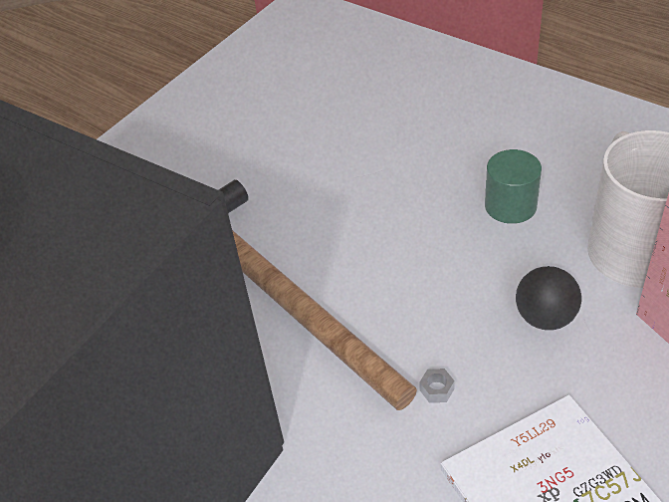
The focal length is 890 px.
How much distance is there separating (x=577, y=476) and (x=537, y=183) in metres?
0.295

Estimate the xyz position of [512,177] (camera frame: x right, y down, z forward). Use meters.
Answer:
(0.171, -0.071, 0.864)

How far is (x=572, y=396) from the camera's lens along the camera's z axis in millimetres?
758

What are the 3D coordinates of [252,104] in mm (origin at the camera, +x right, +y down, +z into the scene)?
(-98, -175, 1062)

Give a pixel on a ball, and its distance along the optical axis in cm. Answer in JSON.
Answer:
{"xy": [549, 298], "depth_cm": 76.7}

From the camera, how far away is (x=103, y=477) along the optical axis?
1.731 ft

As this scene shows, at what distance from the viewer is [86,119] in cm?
249.5

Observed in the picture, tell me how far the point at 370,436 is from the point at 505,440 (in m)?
0.110

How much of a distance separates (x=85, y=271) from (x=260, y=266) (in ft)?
1.179

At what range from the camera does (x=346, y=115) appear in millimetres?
1034

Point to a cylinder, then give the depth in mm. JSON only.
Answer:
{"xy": [512, 186], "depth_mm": 859}

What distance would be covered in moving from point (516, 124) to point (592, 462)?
42.5 centimetres

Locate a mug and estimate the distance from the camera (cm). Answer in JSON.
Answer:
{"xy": [633, 213], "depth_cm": 76.8}

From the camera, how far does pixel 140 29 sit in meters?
2.775

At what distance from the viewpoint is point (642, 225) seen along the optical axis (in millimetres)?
773

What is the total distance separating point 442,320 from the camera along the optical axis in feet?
2.703

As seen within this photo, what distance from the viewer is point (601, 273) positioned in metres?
0.845
